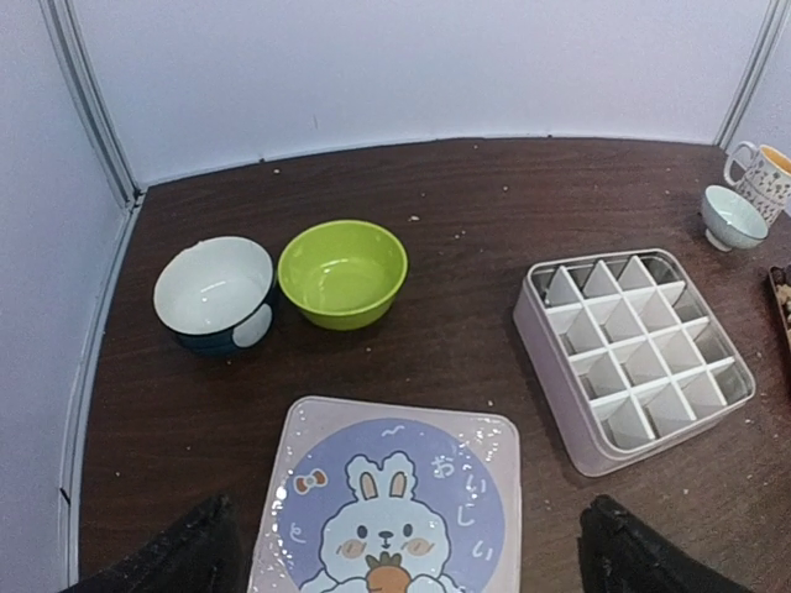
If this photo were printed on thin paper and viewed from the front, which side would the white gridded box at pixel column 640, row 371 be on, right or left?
right

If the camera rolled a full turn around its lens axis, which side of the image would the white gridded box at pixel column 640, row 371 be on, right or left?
right

